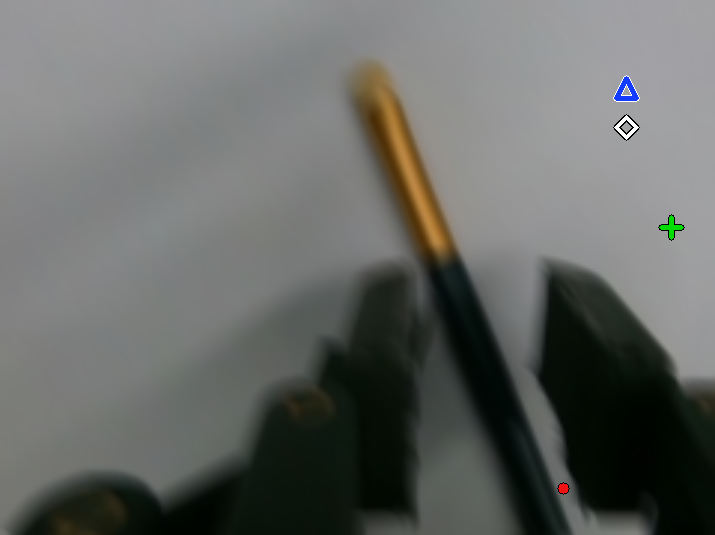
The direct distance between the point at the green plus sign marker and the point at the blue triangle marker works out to 33 mm.
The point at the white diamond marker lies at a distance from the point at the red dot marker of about 79 mm.
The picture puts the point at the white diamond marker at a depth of 122 mm.
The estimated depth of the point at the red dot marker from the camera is 110 mm.
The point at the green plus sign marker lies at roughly 118 mm from the camera.
